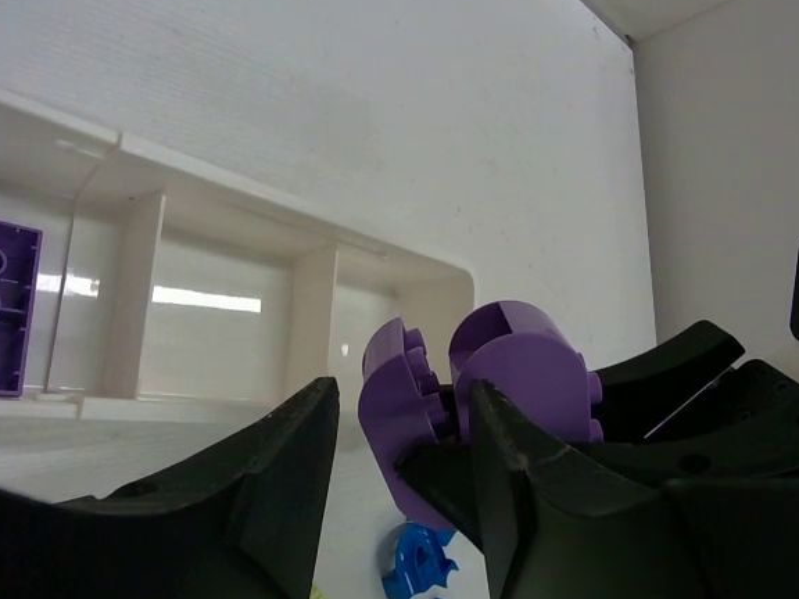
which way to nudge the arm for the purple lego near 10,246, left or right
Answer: left
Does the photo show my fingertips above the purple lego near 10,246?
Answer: no
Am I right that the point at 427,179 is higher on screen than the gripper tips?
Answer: yes
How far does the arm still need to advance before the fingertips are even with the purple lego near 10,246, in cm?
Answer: 6.3 cm
